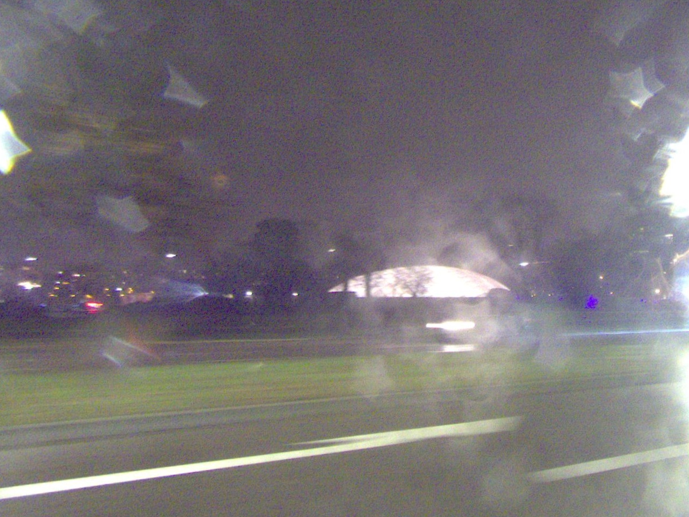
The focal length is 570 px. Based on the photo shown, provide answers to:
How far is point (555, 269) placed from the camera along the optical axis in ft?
90.7

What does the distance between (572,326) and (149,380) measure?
938 inches

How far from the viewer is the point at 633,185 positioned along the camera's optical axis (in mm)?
31754

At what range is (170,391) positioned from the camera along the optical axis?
730 cm

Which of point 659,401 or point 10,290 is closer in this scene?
point 659,401

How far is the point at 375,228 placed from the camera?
24.3 m

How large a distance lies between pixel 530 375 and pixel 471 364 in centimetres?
125

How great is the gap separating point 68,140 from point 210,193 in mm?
4475

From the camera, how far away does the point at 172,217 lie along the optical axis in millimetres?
21181

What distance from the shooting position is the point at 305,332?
25.0 m

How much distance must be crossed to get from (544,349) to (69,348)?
14.5m

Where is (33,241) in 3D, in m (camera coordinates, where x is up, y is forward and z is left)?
(0.51, 21.76, 10.78)

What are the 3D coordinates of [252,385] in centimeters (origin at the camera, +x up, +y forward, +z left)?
(-161, 766, 118)

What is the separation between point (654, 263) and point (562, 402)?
95.3ft

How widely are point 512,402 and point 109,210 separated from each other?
16.6 m

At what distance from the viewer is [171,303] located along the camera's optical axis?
215 ft

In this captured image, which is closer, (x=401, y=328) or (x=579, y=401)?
(x=579, y=401)

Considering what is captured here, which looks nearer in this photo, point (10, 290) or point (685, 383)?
point (685, 383)

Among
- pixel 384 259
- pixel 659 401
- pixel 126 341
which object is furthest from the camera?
pixel 384 259

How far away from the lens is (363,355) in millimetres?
11183

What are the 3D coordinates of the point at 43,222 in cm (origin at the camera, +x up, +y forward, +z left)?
(115, 2161, 1034)

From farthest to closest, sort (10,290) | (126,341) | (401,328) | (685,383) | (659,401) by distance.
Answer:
(10,290) > (401,328) > (126,341) > (685,383) > (659,401)

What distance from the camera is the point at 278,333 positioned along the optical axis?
79.8 feet
